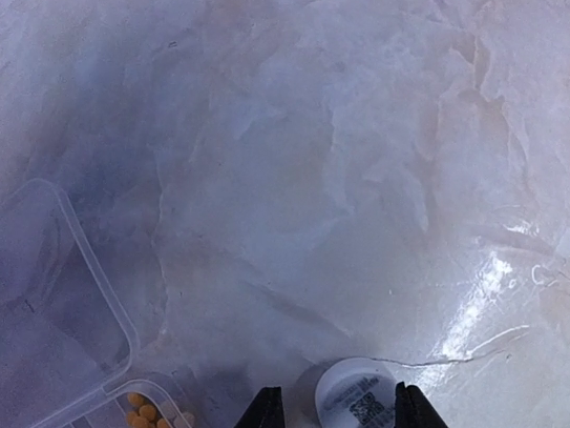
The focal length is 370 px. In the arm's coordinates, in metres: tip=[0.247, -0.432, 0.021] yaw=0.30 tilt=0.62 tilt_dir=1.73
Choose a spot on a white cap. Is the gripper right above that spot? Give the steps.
White cap: pixel (356, 390)
Going straight down, the gripper lands at: (338, 400)
Gap right in the image ≈ 0.005 m
Gap up in the image ≈ 0.003 m
Image right, in the arm's axes = (cos(yaw), sin(yaw)) = (cos(0.30), sin(0.30)) = (0.955, 0.296)
Image up, in the arm's axes = (-sin(yaw), cos(yaw)) = (-0.296, 0.955)
Move = gap right × image right + gap up × image up = 0.005 × (0.955, 0.296) + 0.003 × (-0.296, 0.955) = (0.004, 0.004) m
New position = tip + move = (0.247, -0.432) + (0.004, 0.004) = (0.251, -0.428) m
Length of the move = √(0.004² + 0.004²) = 0.006 m
Lined up (within 0.02 m)? 0.006 < 0.02, so yes
